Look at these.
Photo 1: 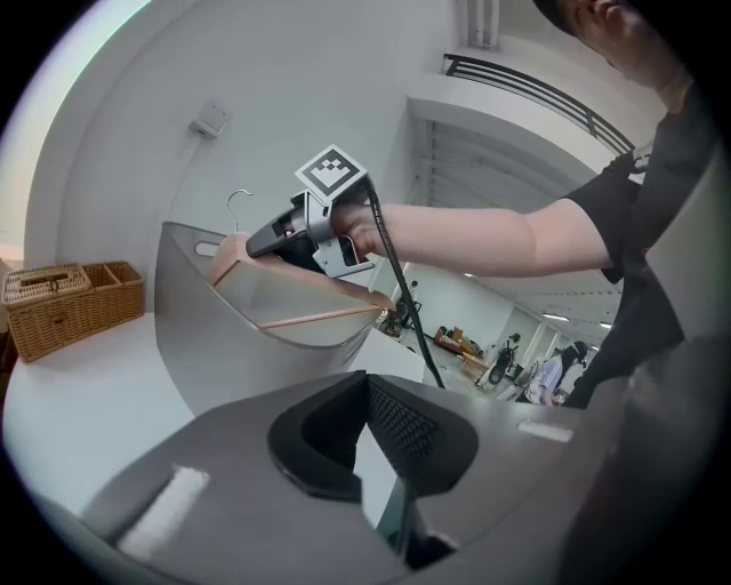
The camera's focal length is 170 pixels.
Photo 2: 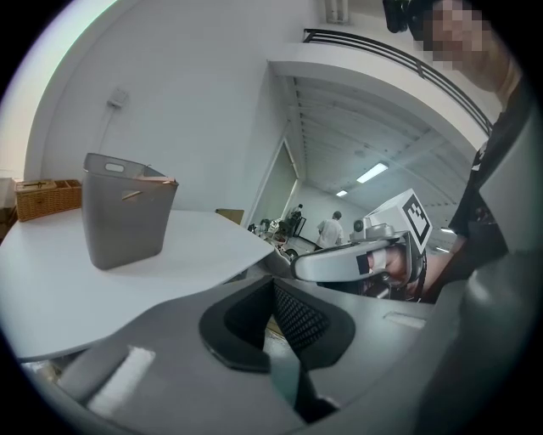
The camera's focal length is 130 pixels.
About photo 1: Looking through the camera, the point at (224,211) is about 42.0 cm away.
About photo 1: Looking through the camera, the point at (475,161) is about 152.1 cm away.
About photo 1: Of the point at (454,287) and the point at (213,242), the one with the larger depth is the point at (454,287).
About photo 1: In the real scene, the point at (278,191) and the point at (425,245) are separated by 62.9 cm, point to point.
